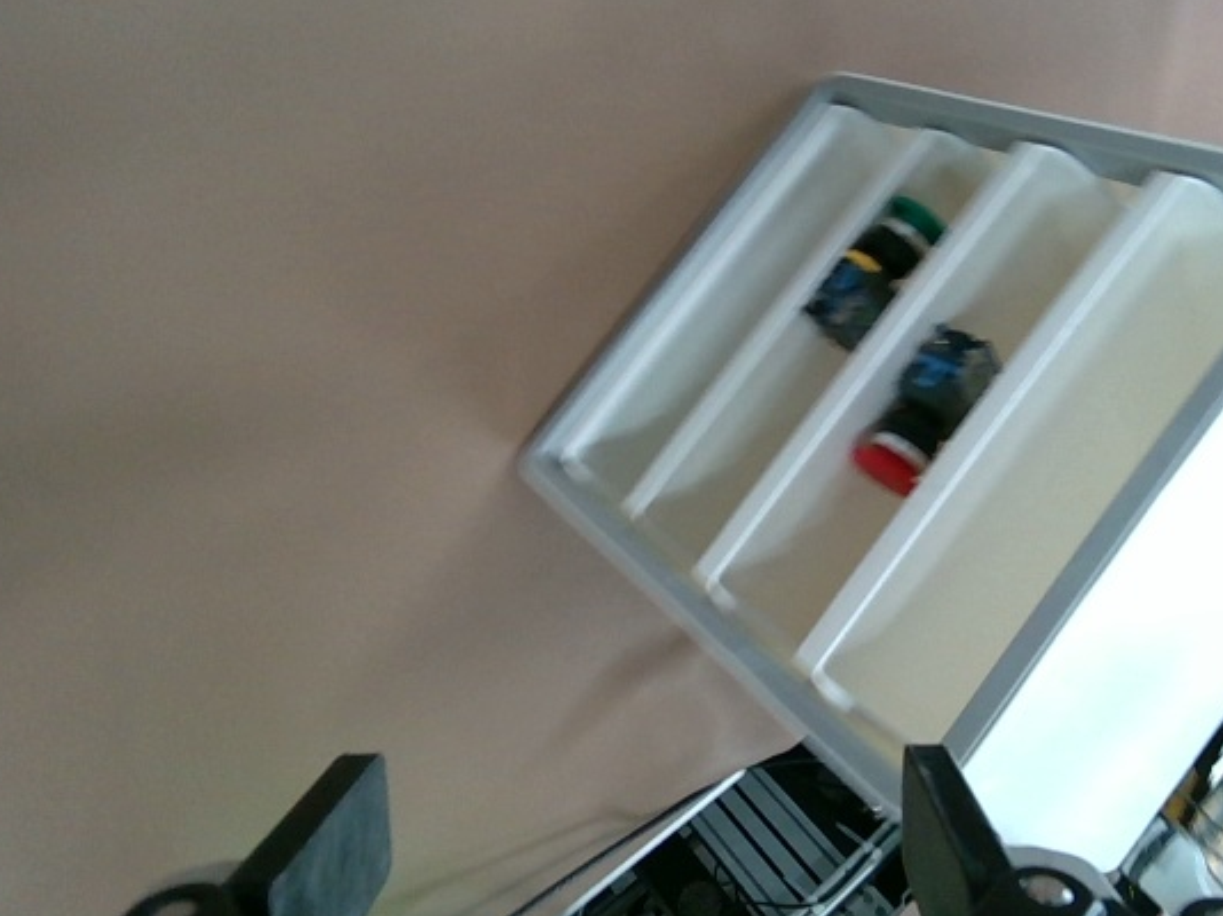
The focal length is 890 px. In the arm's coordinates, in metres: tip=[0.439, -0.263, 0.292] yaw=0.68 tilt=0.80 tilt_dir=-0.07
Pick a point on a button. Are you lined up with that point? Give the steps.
Button: at (910, 411)
Spot straight below the gripper: (238, 264)
Gap right in the picture: about 0.233 m
Gap up in the picture: about -0.081 m
Picture right, in the arm's axes = (cos(yaw), sin(yaw)) = (cos(0.68), sin(0.68)) = (0.778, 0.629)
Picture up, in the arm's axes = (-sin(yaw), cos(yaw)) = (-0.629, 0.778)
Move = gap right * picture right + gap up * picture up = 0.233 * (0.778, 0.629) + (-0.081) * (-0.629, 0.778) = (0.232, 0.084) m
Target = tip + move = (0.439, -0.263) + (0.232, 0.084) = (0.671, -0.179) m
Length of the move = sqrt(0.232^2 + 0.084^2) = 0.247 m
Lined up (within 0.02 m)? 0.247 >= 0.02, so no
